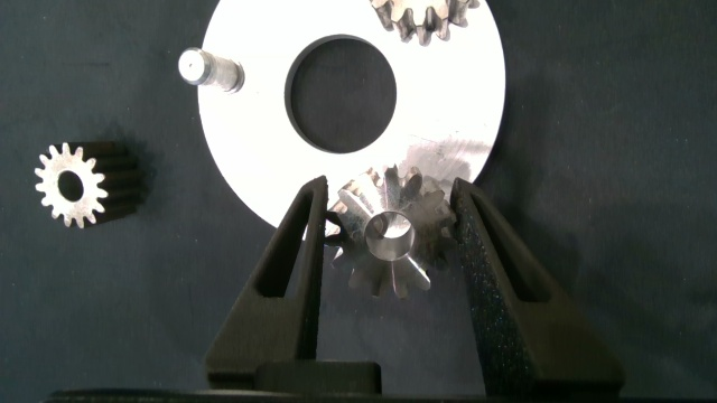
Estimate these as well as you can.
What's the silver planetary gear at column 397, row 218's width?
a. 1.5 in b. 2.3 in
a. 1.5 in
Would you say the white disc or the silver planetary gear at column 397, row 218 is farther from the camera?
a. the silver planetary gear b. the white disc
b. the white disc
